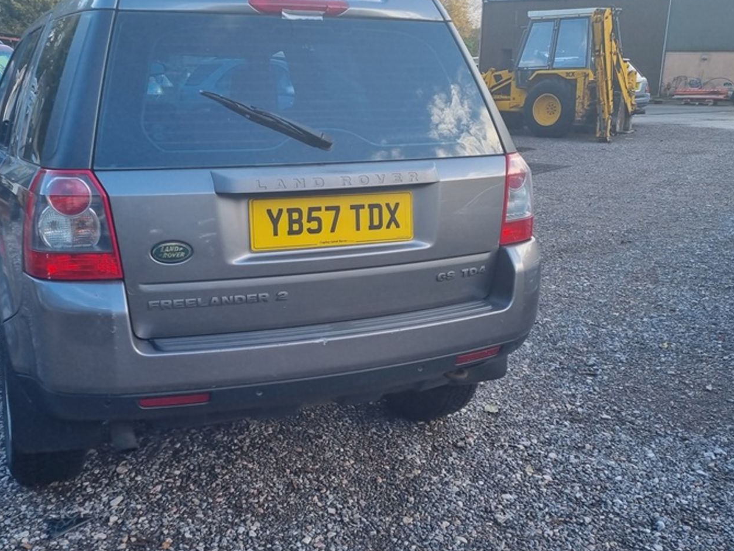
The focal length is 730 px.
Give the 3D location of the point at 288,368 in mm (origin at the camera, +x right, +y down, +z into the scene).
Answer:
(-244, 288, 2241)

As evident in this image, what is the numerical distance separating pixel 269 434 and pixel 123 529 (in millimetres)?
816

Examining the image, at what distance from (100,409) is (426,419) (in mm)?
1622

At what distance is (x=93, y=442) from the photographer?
2.32 meters

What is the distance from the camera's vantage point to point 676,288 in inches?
210

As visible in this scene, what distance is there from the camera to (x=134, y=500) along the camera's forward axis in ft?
8.72

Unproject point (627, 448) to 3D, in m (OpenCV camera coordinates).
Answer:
(1.09, 0.73, 3.11)

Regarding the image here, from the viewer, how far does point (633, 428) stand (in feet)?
10.8

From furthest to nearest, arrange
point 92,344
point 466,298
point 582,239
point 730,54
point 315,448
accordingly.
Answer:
point 730,54 → point 582,239 → point 315,448 → point 466,298 → point 92,344

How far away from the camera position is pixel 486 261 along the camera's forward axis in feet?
8.54

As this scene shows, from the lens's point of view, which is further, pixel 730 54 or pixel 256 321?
pixel 730 54

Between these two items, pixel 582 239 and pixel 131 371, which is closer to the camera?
pixel 131 371

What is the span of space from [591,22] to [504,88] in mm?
2383

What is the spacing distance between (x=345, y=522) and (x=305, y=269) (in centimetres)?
96

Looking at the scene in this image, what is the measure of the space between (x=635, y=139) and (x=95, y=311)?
15.0m

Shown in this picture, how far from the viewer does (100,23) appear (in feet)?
7.23

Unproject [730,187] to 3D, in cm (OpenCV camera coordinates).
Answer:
(468, -114, 965)

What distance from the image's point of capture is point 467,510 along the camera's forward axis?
2666 millimetres

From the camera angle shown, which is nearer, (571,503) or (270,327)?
(270,327)

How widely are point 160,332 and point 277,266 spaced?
402mm

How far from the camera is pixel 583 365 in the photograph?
4.02 meters

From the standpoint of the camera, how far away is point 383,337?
238 cm

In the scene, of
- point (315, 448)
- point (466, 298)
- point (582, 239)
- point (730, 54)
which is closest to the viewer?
point (466, 298)
